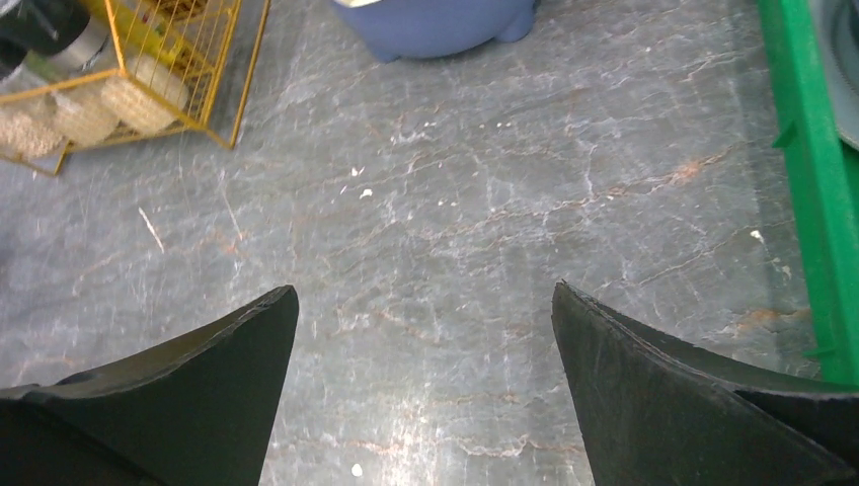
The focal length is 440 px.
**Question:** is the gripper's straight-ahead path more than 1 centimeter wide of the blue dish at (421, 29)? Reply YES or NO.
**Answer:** YES.

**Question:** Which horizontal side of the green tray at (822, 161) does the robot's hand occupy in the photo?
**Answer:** left

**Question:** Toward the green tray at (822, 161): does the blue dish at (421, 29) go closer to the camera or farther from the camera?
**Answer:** closer

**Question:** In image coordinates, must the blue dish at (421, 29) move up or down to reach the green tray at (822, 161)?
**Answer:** down

